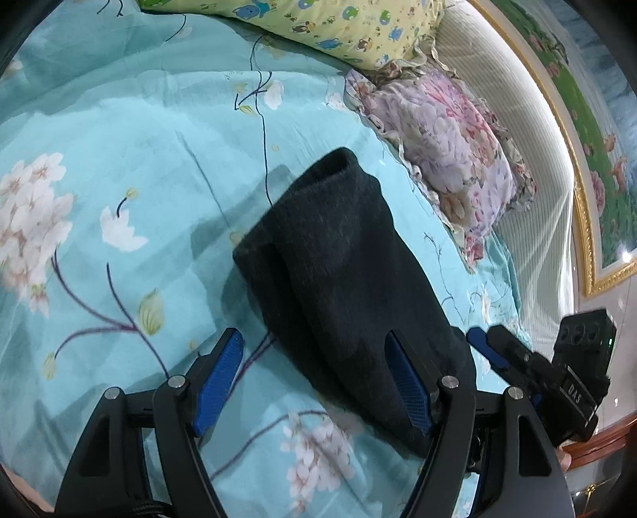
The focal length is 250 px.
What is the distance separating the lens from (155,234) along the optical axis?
95mm

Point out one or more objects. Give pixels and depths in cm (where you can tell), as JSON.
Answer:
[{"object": "turquoise floral bedsheet", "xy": [120, 159], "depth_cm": 8.7}, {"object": "pale headboard", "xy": [530, 159]}, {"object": "dark pants", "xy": [331, 271], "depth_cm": 11.0}, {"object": "gold-framed painting", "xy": [589, 120]}]

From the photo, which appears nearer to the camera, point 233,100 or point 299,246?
point 299,246

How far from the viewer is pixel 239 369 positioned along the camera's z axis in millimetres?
103

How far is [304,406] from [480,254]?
54.5 cm

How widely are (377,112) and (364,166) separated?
6.21 inches

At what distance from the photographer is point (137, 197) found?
9.2 cm

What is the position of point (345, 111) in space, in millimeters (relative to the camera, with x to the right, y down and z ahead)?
(44, -215, 286)

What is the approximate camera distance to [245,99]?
160mm

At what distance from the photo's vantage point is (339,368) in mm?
114

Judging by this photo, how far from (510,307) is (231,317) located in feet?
2.608

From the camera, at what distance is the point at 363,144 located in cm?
28.2

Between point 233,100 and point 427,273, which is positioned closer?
point 233,100

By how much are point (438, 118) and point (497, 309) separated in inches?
20.94

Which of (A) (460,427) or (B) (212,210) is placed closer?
(A) (460,427)

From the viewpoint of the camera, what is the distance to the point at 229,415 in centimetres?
9.2

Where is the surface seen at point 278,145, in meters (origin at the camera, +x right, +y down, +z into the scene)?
(-0.027, -0.094, 0.171)

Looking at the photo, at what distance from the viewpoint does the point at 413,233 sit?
29.6 centimetres
